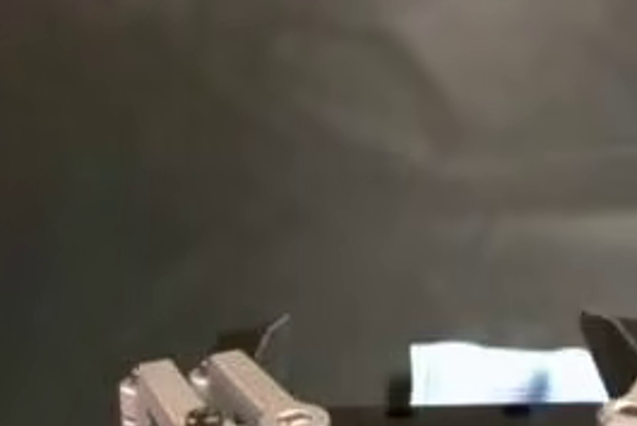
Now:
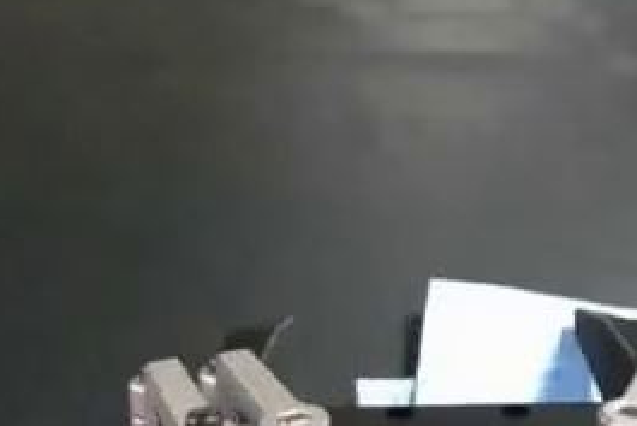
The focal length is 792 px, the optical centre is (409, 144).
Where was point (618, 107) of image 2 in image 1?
out of view
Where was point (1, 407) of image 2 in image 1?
out of view
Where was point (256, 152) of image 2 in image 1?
[298, 371]
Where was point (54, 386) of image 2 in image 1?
out of view
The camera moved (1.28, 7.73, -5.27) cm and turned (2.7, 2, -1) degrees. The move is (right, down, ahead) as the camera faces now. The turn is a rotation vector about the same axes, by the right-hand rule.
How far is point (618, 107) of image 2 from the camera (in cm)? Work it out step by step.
Same point in image 1: out of view, so can't triangulate
Depth by eye ≈ 33.1 cm
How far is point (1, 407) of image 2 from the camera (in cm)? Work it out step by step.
Same point in image 1: out of view, so can't triangulate
Depth by eye ≈ 20.9 cm
